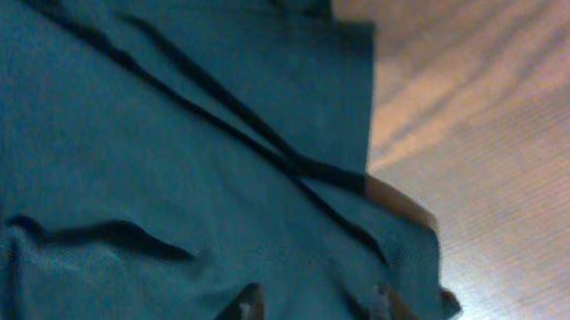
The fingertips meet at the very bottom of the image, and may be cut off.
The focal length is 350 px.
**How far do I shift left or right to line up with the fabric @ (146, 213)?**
Left 12.3 centimeters

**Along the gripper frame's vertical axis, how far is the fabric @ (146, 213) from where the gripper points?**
Down 5.0 centimeters

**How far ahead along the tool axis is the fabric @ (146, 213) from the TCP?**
14.3 centimeters

